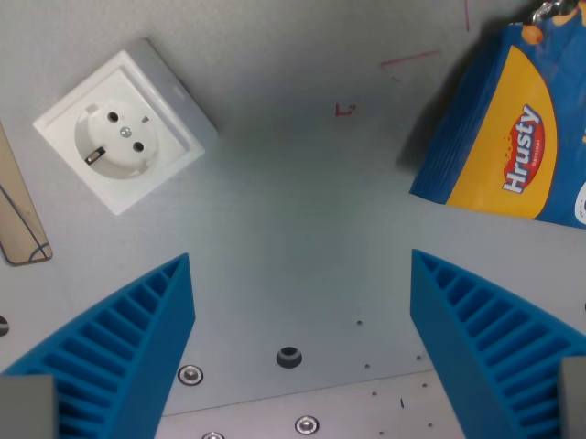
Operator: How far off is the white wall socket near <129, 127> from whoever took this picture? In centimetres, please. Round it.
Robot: 29 cm
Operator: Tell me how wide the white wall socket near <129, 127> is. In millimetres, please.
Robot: 72 mm
